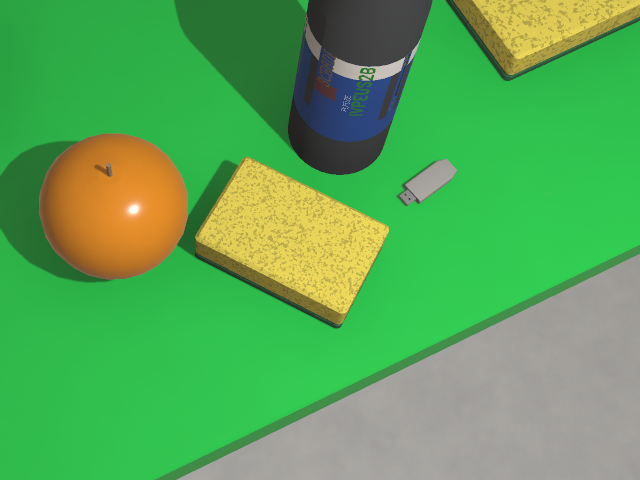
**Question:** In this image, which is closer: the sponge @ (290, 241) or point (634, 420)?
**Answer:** sponge @ (290, 241)

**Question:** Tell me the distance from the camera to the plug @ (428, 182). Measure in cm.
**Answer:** 62.0

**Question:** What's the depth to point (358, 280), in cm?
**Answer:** 56.5

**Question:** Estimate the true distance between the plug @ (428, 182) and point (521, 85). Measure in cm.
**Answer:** 10.0

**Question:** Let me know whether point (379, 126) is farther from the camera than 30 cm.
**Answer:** yep

